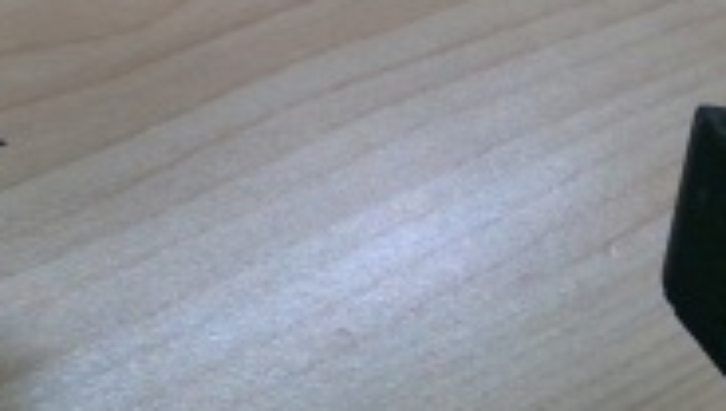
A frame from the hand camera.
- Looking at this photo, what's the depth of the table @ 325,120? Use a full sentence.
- The table @ 325,120 appears at a camera distance of 150 millimetres.
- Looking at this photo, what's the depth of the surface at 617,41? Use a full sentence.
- The surface at 617,41 appears at a camera distance of 177 millimetres.
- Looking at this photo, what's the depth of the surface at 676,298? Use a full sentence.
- The surface at 676,298 appears at a camera distance of 108 millimetres.
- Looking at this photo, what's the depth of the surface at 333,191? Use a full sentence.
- The surface at 333,191 appears at a camera distance of 143 millimetres.
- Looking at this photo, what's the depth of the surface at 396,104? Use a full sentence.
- The surface at 396,104 appears at a camera distance of 155 millimetres.
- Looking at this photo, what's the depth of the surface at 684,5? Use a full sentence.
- The surface at 684,5 appears at a camera distance of 188 millimetres.
